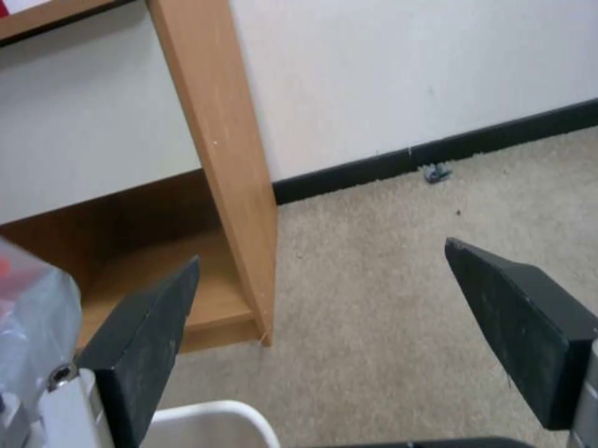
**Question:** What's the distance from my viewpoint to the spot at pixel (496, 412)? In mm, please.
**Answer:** 407

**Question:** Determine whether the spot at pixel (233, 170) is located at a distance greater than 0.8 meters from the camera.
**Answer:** no

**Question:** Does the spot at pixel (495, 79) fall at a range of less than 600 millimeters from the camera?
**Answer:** no

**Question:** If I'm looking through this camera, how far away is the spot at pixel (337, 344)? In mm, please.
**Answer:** 516

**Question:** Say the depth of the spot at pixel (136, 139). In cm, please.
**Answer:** 37.4

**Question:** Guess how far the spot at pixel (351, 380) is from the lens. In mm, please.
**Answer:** 473

